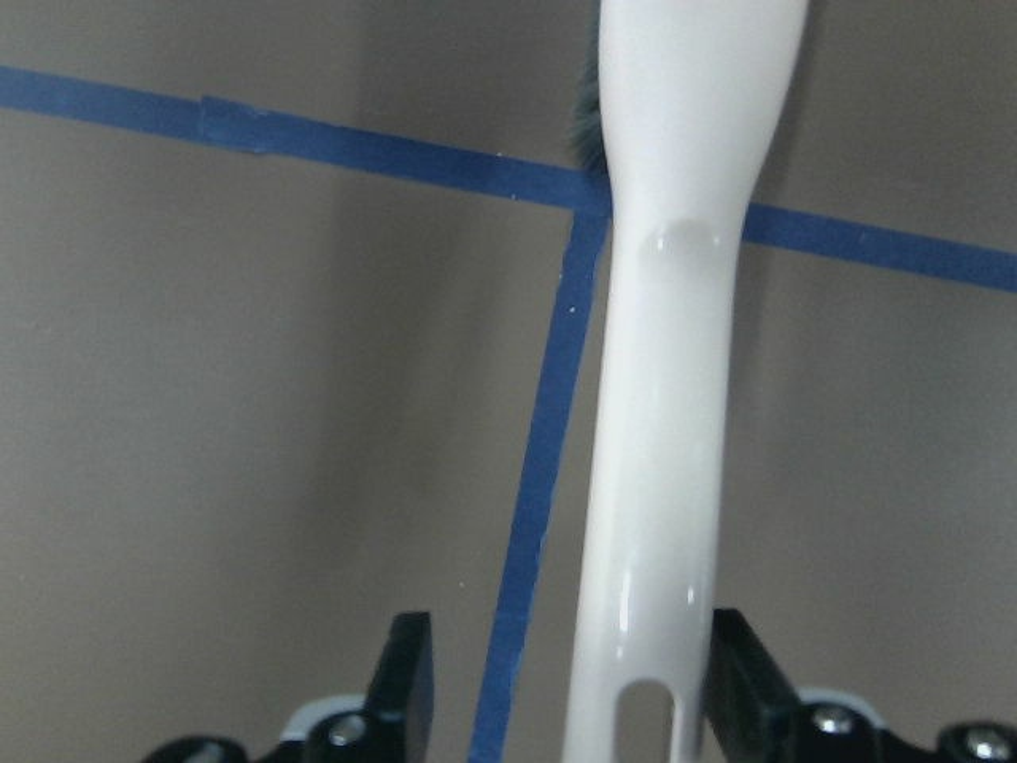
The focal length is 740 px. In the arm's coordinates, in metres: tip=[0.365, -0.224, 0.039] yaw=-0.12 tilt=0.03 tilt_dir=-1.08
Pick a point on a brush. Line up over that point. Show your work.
Brush: pixel (693, 72)
Going straight down, the gripper lands at: (566, 649)
Error right in the image ≈ 0.022 m
Error up in the image ≈ 0.116 m
Image right, in the arm's axes = (cos(yaw), sin(yaw)) = (cos(-0.12), sin(-0.12)) = (0.993, -0.120)
Image up, in the arm's axes = (-sin(yaw), cos(yaw)) = (0.120, 0.993)
Move = error right × image right + error up × image up = 0.022 × (0.993, -0.120) + 0.116 × (0.120, 0.993) = (0.036, 0.113) m
Goal = tip + move = (0.365, -0.224) + (0.036, 0.113) = (0.401, -0.111) m
Length of the move = √(0.036² + 0.113²) = 0.119 m
Already lined up (within 0.02 m)? 0.119 ≥ 0.02, so no
